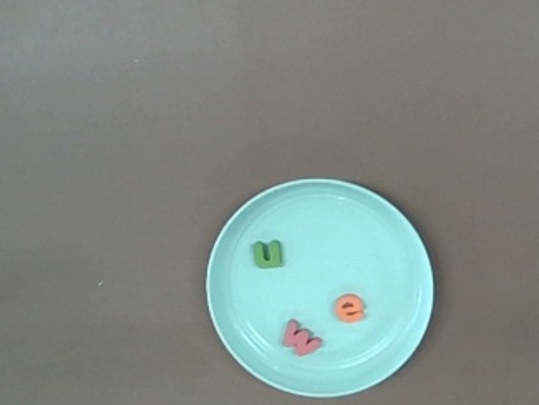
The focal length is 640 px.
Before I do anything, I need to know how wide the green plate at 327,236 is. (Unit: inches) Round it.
8 in
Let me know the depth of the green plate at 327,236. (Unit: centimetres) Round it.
57 cm
